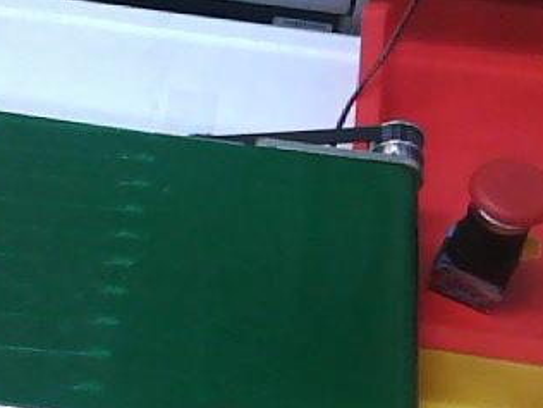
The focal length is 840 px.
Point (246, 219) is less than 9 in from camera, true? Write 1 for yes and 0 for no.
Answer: 0
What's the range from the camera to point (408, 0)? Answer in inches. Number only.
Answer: 21.1
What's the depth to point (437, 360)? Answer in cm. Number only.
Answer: 39.7
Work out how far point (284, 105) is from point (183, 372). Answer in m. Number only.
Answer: 0.233
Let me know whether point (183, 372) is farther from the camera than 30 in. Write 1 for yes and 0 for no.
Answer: 0
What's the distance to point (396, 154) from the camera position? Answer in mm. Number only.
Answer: 412
